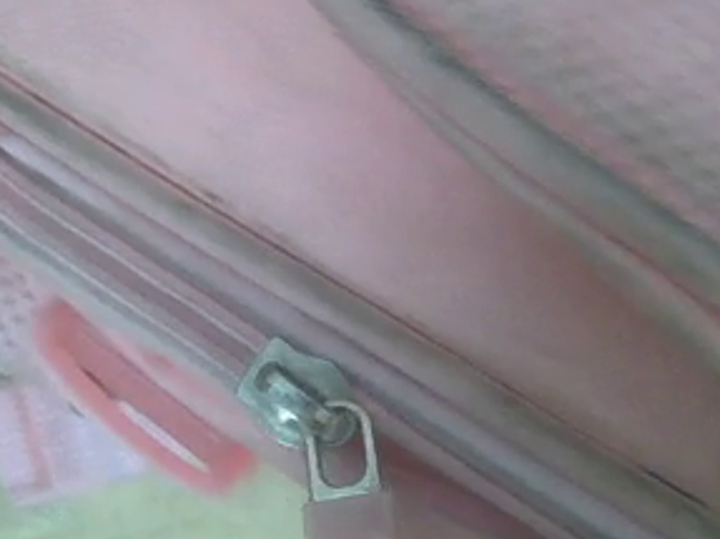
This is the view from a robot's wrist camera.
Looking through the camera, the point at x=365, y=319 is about 0.10 m away.
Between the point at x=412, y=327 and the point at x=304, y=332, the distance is 0.01 m.
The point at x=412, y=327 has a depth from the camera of 0.10 m.
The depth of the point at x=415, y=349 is 0.10 m.
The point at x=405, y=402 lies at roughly 0.09 m from the camera.
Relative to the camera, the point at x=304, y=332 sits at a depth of 0.10 m.
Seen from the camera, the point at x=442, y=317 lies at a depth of 0.10 m.
